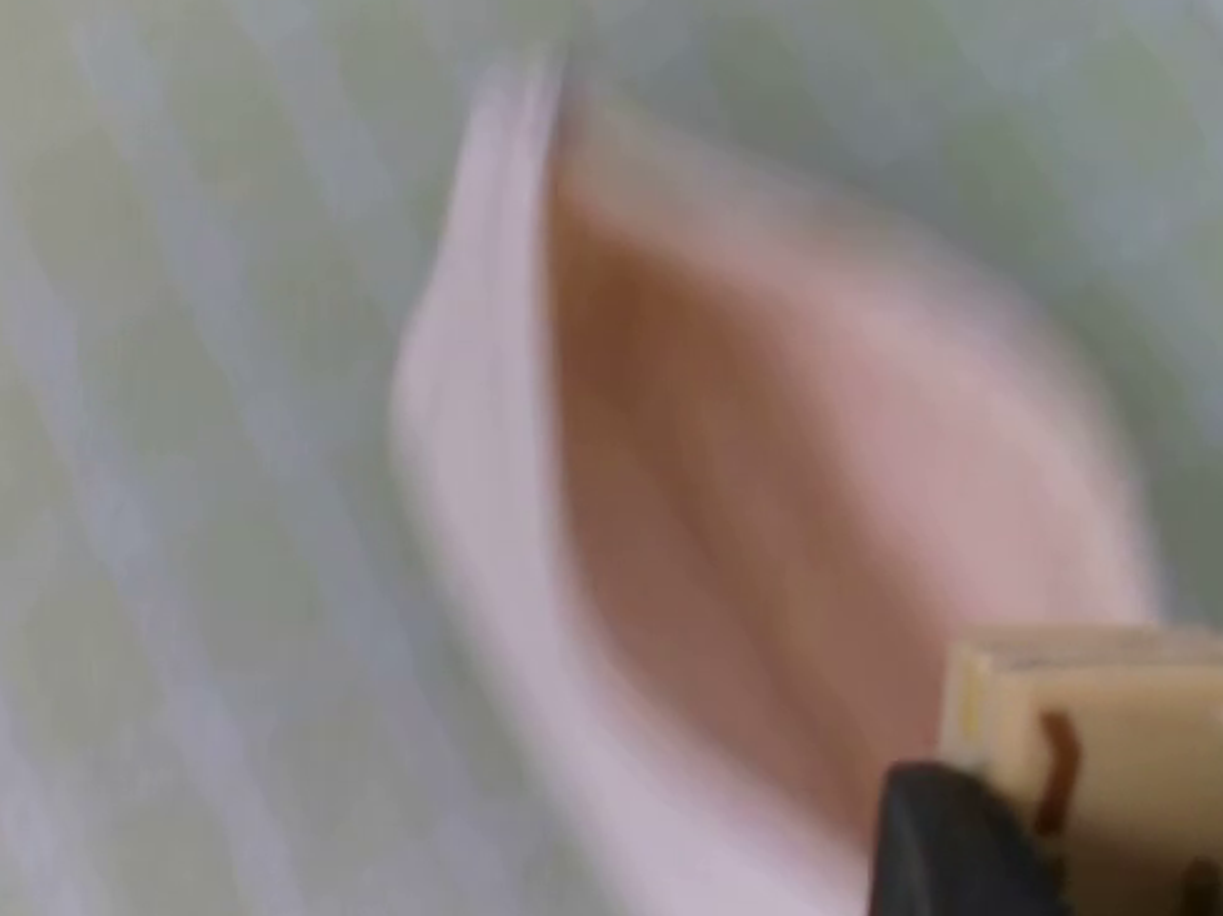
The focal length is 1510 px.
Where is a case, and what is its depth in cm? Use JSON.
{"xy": [766, 514], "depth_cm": 35.0}
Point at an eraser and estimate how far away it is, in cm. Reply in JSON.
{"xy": [1109, 772], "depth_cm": 10.8}
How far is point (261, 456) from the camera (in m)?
0.354
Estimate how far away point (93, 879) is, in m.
0.325
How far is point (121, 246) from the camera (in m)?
0.369
